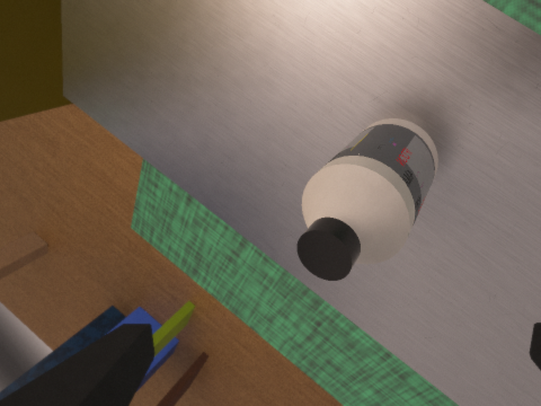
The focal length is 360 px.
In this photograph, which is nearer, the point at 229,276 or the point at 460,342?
the point at 460,342

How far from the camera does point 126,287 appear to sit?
8.042ft

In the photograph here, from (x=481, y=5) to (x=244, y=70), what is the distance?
0.182 m

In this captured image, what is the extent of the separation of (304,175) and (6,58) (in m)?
0.484

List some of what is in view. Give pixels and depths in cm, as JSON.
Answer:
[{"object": "bottle", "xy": [366, 199], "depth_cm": 18.2}]

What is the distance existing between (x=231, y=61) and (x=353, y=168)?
0.178 m

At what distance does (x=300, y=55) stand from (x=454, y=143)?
0.133m

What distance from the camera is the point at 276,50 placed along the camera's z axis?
286 millimetres

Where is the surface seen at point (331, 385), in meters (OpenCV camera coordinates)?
(0.078, 0.230, 0.450)

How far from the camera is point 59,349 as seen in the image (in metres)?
2.405

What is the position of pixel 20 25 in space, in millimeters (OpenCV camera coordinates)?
(-339, -243, 521)

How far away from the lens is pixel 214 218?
1.381 feet

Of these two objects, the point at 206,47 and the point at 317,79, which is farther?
the point at 206,47

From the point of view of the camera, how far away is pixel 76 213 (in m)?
2.340

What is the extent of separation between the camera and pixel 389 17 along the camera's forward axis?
0.761 ft

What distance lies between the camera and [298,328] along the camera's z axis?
43.4 centimetres

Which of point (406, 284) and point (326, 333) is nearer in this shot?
point (406, 284)

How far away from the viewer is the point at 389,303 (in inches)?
13.43
